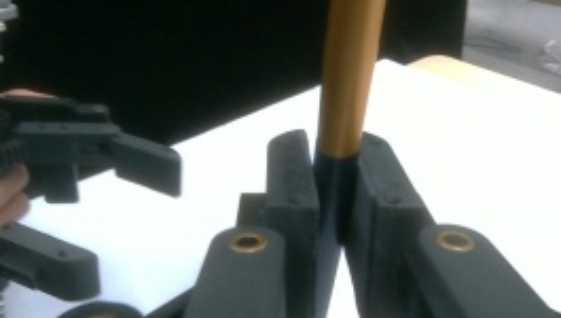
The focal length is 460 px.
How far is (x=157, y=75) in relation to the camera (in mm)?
1038

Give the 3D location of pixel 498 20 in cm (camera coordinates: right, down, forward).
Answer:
(113.9, -72.5, 235.9)

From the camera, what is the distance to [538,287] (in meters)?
0.304

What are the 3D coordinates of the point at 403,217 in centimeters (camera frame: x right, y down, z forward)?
(2.0, 0.9, 7.4)

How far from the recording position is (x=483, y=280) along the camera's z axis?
0.198 feet

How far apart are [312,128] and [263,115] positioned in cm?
6.7

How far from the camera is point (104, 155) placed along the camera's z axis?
0.782 feet

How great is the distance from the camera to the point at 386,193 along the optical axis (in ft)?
0.255

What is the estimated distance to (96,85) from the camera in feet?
3.199

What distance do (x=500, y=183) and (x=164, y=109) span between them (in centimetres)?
84.1

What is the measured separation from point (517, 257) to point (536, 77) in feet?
5.840

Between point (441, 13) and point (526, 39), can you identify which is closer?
point (441, 13)

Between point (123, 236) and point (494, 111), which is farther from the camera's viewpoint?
point (494, 111)

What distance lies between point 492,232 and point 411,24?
1.236m

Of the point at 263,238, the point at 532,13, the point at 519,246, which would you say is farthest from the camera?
the point at 532,13

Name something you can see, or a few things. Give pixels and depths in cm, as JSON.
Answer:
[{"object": "brush", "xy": [350, 62], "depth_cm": 7.8}]

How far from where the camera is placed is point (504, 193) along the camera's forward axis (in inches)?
14.92

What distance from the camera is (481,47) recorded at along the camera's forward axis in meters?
2.130
